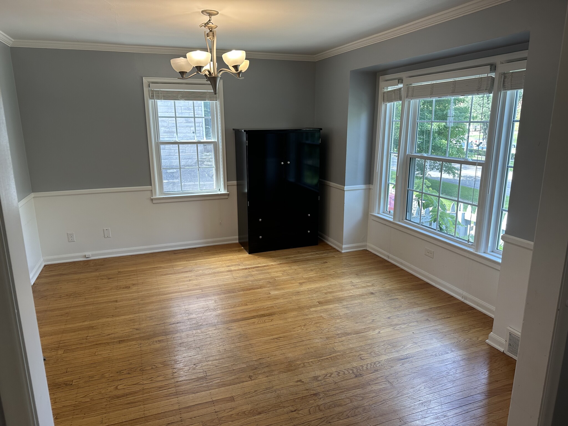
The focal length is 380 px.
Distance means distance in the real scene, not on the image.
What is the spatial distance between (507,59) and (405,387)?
2.58m

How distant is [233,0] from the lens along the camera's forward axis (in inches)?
104

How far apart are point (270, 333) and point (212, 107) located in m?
3.05

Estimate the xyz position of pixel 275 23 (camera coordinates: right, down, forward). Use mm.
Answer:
(-75, -1666, 3326)

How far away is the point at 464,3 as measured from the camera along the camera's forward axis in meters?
2.76

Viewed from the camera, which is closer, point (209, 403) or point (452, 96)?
point (209, 403)

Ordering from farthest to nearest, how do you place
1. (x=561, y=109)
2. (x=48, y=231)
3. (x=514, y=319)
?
(x=48, y=231), (x=514, y=319), (x=561, y=109)

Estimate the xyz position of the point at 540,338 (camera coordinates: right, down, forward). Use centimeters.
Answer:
(87, 43, 128)

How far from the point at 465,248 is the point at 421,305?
0.67 meters

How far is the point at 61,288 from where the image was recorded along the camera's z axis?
3.84 m

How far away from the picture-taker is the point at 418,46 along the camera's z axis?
3357 millimetres

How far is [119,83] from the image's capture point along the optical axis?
14.3ft

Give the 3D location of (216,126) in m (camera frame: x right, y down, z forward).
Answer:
(-0.87, -1.12, 4.87)

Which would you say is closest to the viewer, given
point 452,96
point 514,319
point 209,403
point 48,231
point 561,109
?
point 561,109

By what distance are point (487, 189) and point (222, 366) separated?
261 centimetres

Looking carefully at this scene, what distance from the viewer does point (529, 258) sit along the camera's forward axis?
2570 mm

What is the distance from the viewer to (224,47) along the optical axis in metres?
4.48

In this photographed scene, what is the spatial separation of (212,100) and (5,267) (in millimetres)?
4094

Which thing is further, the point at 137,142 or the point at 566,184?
the point at 137,142

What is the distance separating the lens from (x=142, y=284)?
13.0ft

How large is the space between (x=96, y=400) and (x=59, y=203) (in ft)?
9.46

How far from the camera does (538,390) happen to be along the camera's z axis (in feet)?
4.30

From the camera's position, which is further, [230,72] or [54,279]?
[54,279]
